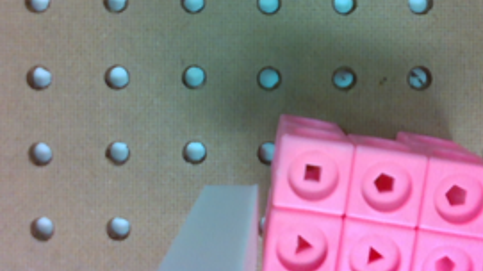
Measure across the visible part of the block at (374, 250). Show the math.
Real size ~ 1.9 cm
Endpoints: (341, 246), (410, 256)
Size in pixels = sqrt((410 - 341)**2 + (256 - 246)**2) = 70 px
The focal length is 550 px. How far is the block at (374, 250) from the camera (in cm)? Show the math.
Depth = focal length * real size / size in pixels = 550 * 1.9 / 70 = 14.9 cm
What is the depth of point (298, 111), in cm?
18.4
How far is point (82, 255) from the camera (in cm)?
18.5
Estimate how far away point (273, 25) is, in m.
0.182
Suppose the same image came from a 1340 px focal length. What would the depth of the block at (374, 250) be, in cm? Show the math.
Depth = focal length * real size / size in pixels = 1340 * 1.9 / 70 = 36.4 cm
